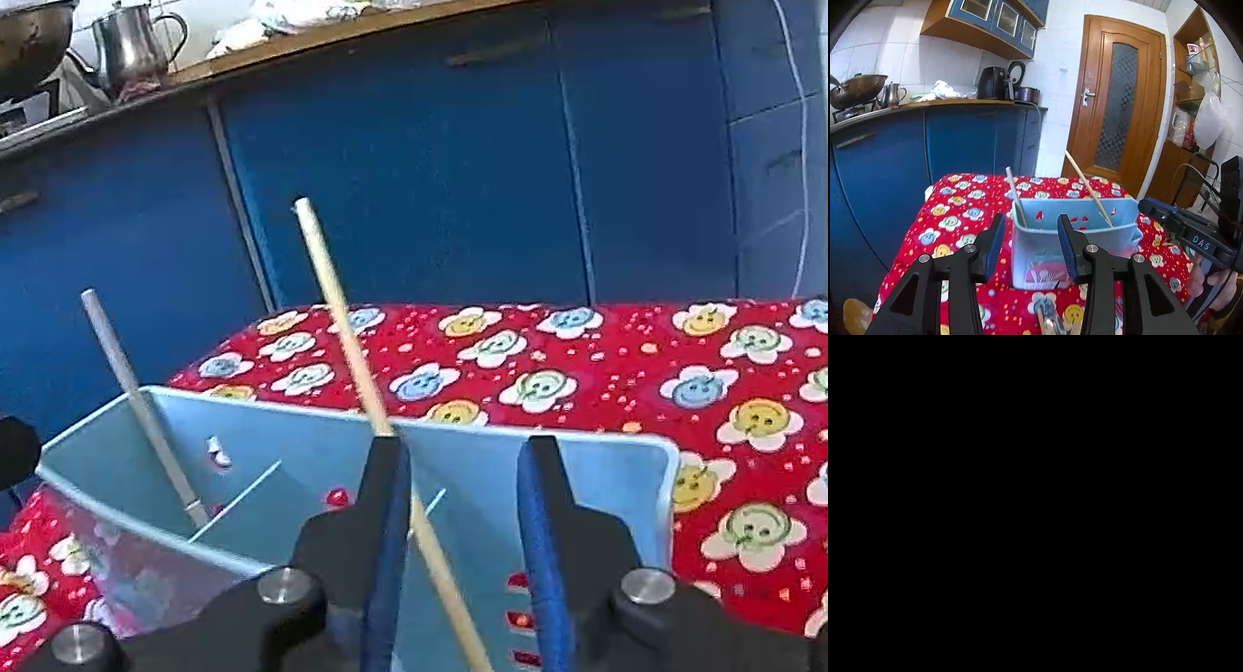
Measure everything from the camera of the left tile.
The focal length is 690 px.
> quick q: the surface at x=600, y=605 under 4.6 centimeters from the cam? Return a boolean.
false
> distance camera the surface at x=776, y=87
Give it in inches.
44.5 inches
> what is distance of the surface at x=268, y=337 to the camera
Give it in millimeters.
517 millimeters
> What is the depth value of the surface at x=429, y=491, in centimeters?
19.0 centimeters
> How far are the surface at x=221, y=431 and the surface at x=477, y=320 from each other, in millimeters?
263 millimeters
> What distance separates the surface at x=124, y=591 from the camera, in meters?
0.192 meters
